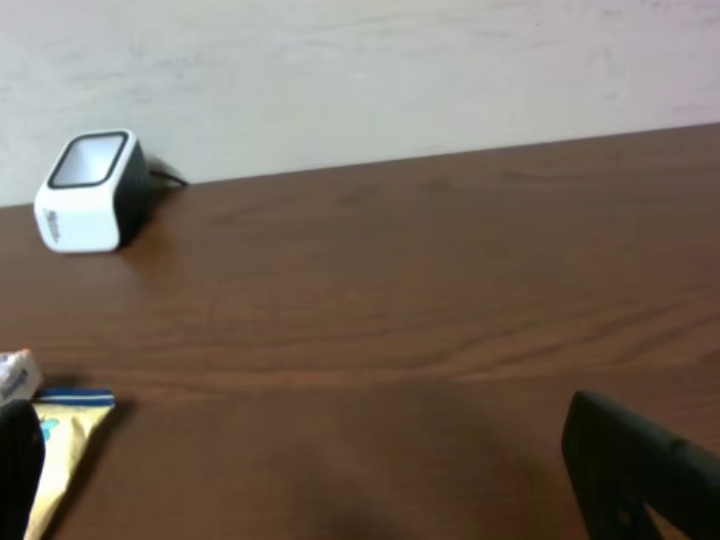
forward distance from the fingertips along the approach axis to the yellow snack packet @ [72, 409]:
16.5cm
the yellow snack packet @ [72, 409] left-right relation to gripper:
left
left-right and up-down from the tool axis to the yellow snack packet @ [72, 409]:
13.2cm to the left, then 13.5cm down
